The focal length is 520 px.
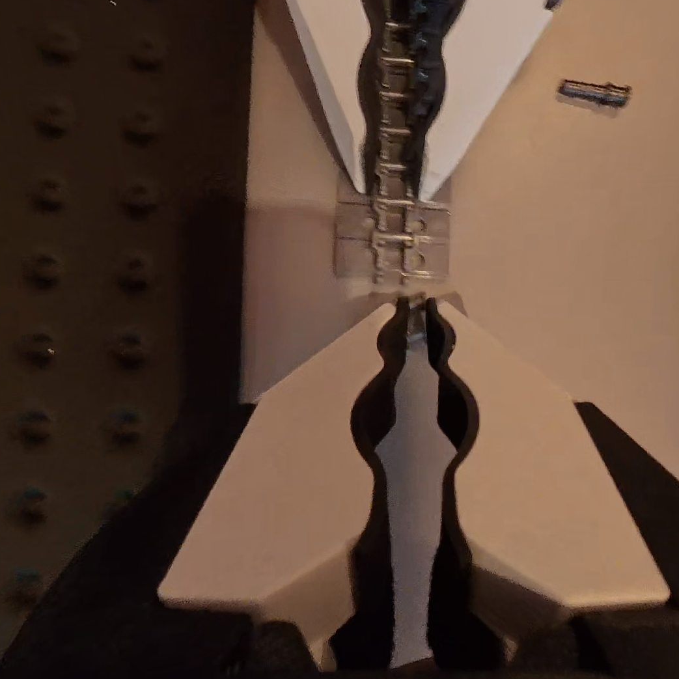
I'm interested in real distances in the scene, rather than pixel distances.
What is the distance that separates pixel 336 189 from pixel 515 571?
14.4 centimetres

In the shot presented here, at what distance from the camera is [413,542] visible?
0.559 feet

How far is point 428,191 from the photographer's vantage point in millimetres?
165

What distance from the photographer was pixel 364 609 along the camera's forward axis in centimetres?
16.8

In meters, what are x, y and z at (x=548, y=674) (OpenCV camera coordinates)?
(0.021, 0.034, 0.049)

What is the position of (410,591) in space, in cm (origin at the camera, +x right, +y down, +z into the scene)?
(2.5, 8.4, 16.9)

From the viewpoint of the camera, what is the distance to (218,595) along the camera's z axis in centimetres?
6.6

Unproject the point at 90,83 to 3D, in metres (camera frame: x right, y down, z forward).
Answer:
(-0.068, -0.072, 0.165)

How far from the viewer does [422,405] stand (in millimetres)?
174

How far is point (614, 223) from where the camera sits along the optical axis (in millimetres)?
177

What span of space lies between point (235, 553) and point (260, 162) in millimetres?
142

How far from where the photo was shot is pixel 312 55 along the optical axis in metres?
0.145

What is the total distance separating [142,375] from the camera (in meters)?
0.158

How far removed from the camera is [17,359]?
0.523ft

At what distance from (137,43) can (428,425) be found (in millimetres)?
144
